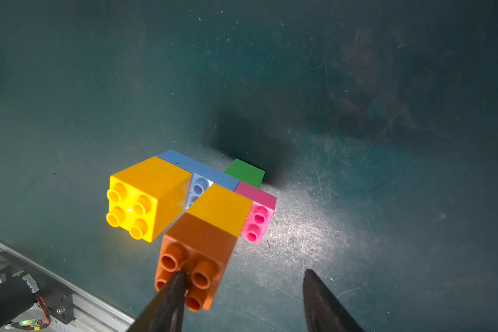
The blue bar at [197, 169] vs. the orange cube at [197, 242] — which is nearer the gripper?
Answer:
The orange cube
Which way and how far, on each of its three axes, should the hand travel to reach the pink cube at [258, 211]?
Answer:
Right 0.5 inches / up 0.1 inches / forward 2.0 inches
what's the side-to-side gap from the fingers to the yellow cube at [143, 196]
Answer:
Left 2.3 inches
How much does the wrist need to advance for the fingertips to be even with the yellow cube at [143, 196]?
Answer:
1.4 inches
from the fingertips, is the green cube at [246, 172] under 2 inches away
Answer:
No
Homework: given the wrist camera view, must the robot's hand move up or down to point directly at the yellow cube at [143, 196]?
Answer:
Up
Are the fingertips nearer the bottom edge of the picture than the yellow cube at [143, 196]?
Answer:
Yes
